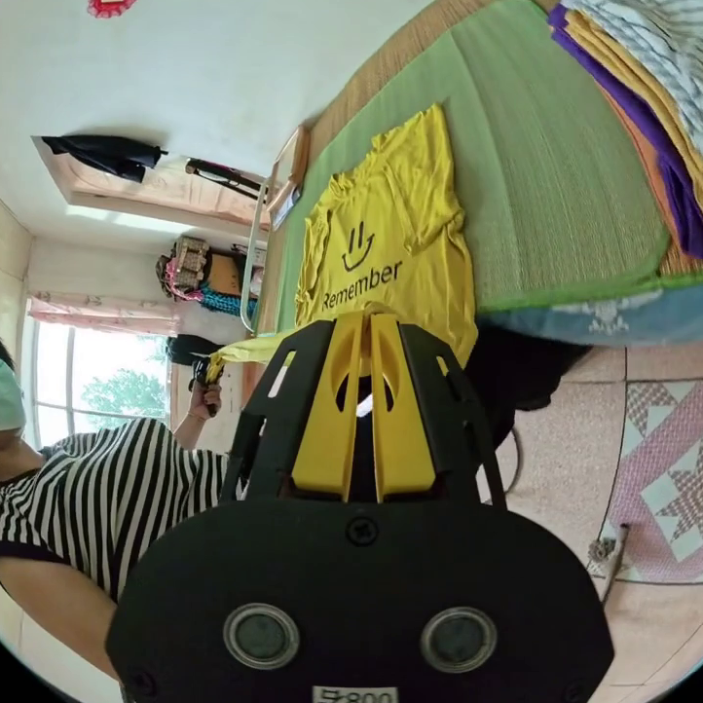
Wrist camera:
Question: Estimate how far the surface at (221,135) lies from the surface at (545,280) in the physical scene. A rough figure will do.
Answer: Roughly 165 cm

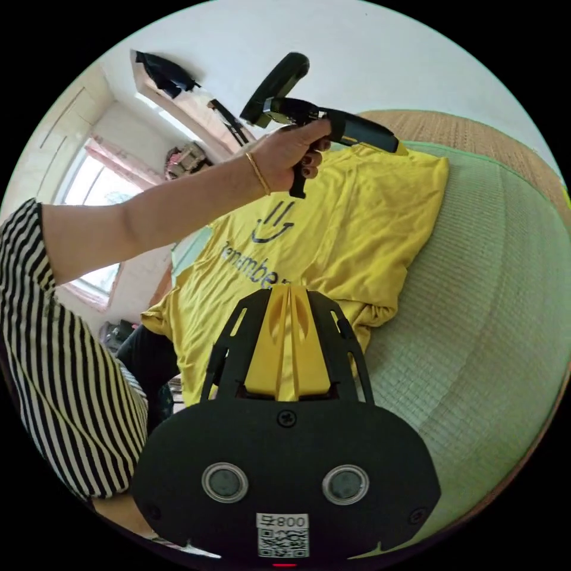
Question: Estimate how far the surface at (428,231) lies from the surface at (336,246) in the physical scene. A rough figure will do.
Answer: Roughly 14 cm

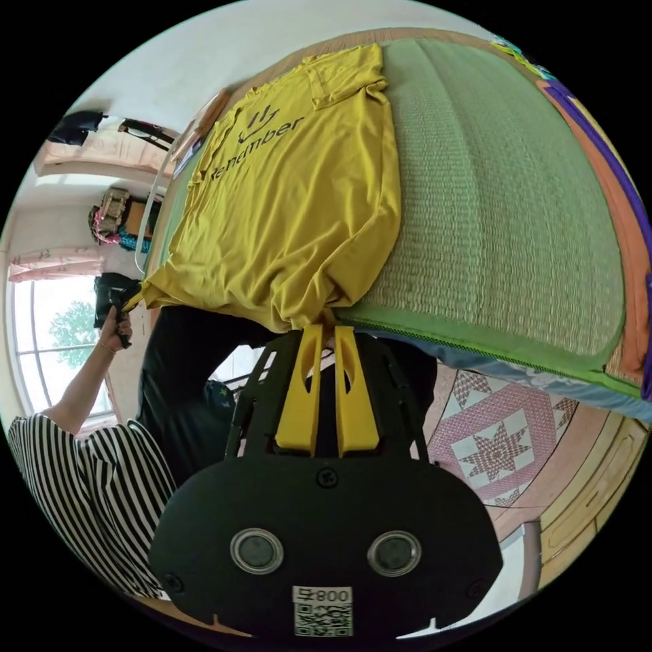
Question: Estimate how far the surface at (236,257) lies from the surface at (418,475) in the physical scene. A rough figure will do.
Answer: Roughly 31 cm

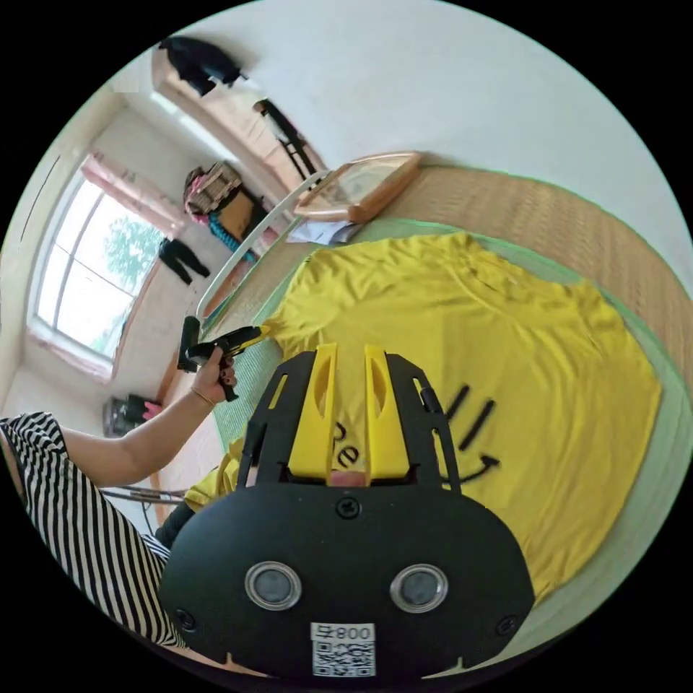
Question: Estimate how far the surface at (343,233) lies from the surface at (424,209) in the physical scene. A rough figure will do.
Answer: Roughly 23 cm

